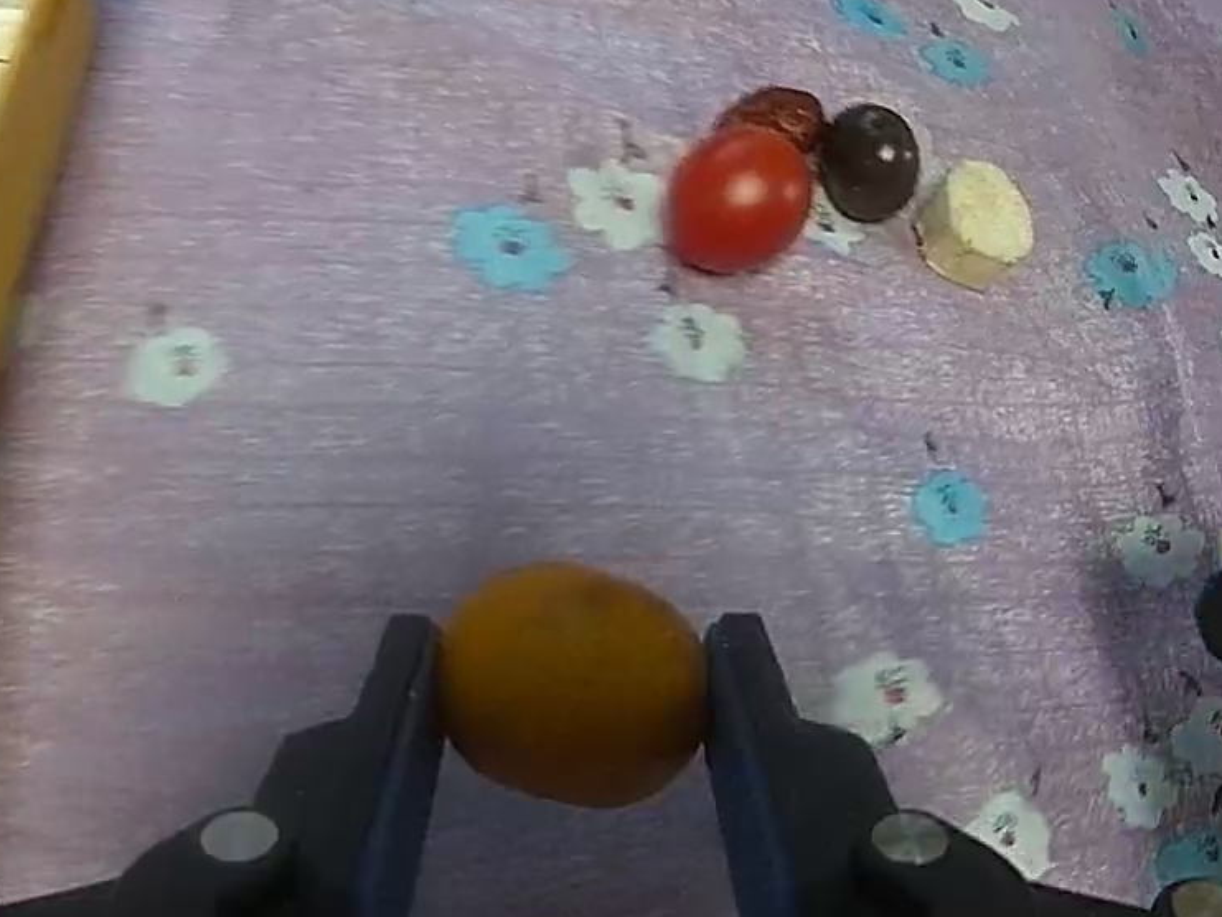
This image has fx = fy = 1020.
Please say whether the red tomato seen at (737, 198) appears left or right of the pale round slice seen at (977, 223) in the photo.
left

is the orange fruit seen at (573, 685) down or up from the dark fruit seen at (869, 157) in the frame
down

Would the orange fruit seen at (573, 685) be narrow enough to fit between fingers spread 1 cm apart?
nope

Getting the orange fruit seen at (573, 685) to the pale round slice seen at (977, 223) means moving it which way on screen, right or left?
right

Does the orange fruit seen at (573, 685) appear to the left or to the right of the dark fruit seen at (869, 157) in the frame?
left

Direction in the image for moving the pale round slice seen at (977, 223) to the orange fruit seen at (573, 685)? Answer up or down.
down

Is the orange fruit seen at (573, 685) supposed to come closer to the camera or go farther from the camera to get to the dark fruit seen at (869, 157)?
farther

